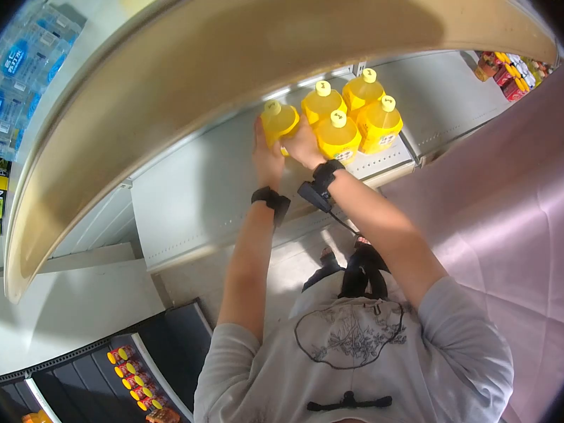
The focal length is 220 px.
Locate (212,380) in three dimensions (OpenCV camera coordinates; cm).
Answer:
(-7.7, 19.1, 18.0)

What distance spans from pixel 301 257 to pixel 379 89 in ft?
3.543

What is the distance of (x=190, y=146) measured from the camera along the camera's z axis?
0.615 m

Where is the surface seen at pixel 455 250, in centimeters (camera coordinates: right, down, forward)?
(59.5, 12.8, 55.5)

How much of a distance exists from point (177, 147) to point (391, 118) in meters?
0.612

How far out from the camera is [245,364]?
0.206 metres

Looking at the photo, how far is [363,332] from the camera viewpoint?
21.1 cm

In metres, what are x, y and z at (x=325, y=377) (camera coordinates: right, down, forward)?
(0.046, 0.172, 0.173)

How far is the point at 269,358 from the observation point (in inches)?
8.11

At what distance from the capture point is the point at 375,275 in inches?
17.00

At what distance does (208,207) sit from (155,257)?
264 mm

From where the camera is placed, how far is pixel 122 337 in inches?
29.26

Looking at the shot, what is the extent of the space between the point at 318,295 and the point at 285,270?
880mm

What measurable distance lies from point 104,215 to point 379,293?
115.4 centimetres

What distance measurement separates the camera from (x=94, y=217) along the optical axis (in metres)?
0.743

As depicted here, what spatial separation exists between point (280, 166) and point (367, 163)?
246mm

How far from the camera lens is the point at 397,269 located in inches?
10.11

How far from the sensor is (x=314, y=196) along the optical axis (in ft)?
1.272
